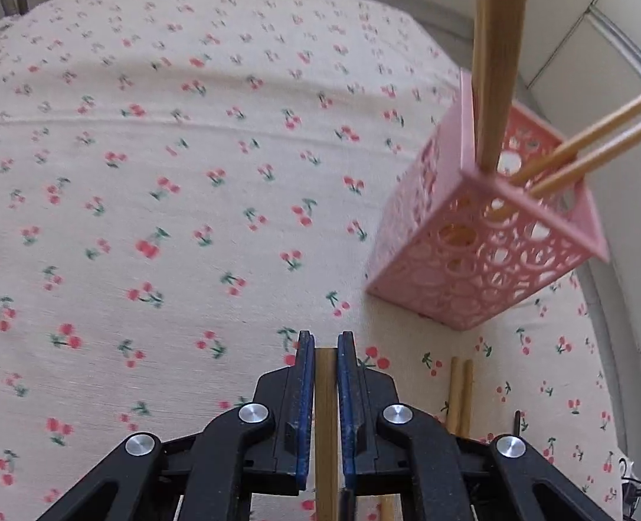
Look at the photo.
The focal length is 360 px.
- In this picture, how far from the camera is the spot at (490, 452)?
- about 6.5cm
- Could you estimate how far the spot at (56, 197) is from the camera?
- about 16.7cm
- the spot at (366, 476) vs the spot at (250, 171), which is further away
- the spot at (250, 171)
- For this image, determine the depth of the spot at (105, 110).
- about 20.3cm
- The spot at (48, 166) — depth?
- about 17.3cm
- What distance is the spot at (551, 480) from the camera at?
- about 5.1cm
